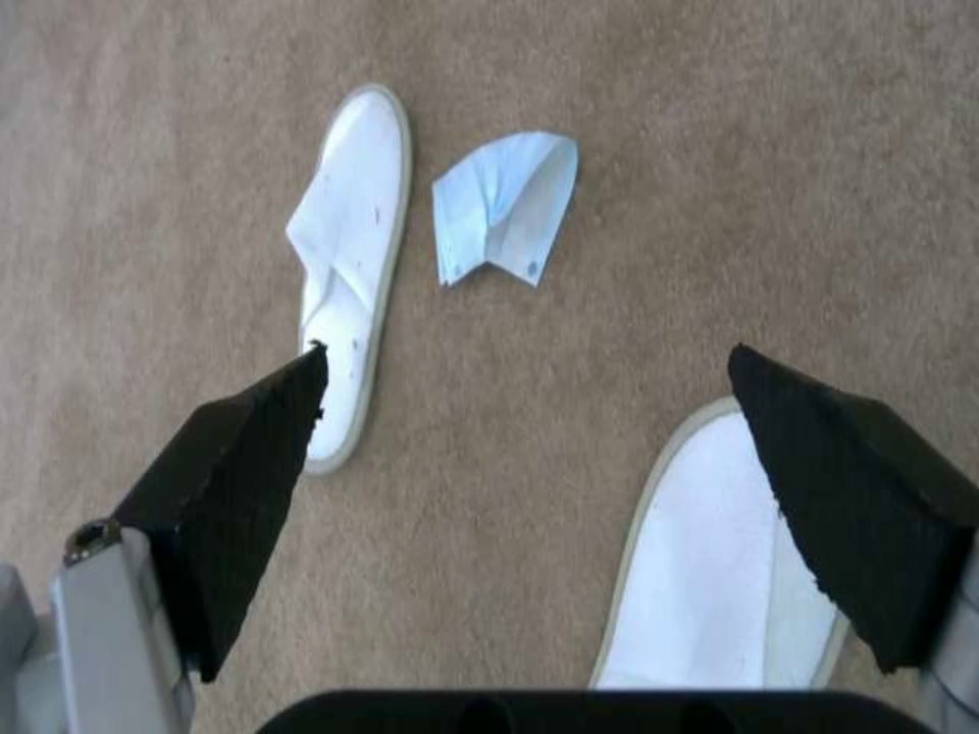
[request] Could you tell me whether the folded pale blue paper would fit into a gap 30 cm wide? Yes or no?
[reply] yes
